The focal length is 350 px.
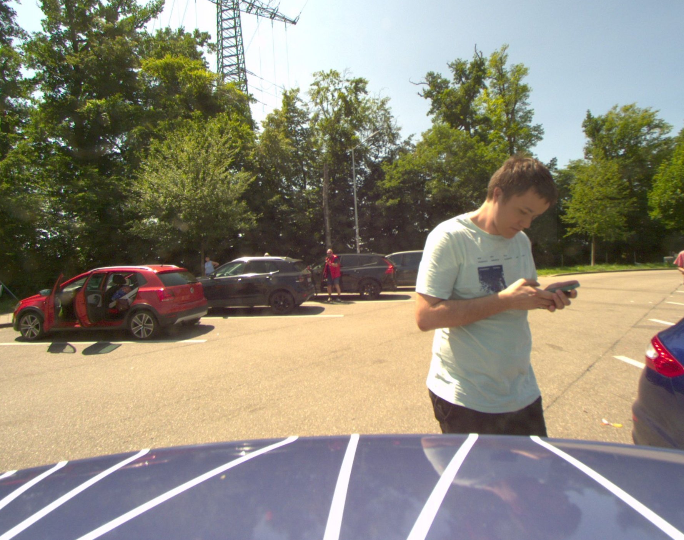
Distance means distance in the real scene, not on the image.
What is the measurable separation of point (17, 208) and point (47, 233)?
9.83 metres

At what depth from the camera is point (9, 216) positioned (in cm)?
1285

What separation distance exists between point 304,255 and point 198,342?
57.8 ft

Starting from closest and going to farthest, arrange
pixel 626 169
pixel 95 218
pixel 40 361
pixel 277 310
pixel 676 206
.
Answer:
1. pixel 40 361
2. pixel 277 310
3. pixel 95 218
4. pixel 676 206
5. pixel 626 169

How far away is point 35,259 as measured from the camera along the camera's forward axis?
66.2 feet

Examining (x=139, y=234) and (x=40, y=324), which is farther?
(x=139, y=234)

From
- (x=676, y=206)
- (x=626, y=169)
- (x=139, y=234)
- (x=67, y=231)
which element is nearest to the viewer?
(x=139, y=234)

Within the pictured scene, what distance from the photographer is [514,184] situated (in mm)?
23915

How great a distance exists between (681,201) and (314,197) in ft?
87.0

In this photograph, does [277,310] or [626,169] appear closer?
[277,310]

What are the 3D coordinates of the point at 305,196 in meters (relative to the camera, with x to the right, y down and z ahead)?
(-2.52, -5.13, 24.39)

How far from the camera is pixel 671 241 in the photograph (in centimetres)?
3679

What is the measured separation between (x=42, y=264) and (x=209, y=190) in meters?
10.3

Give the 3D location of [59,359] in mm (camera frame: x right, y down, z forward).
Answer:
(-5045, 1593, 6546)

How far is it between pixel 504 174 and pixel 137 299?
1153 inches

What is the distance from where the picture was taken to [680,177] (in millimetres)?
23902

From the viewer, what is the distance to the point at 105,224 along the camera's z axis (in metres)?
20.5

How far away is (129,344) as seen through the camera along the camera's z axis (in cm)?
705

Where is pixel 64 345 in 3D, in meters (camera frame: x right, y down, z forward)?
(-5.84, 1.57, 7.68)

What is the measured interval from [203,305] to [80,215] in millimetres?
19732

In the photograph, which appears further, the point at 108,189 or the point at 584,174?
the point at 584,174

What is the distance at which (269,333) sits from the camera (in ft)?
26.1

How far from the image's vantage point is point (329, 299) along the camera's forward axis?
477 inches
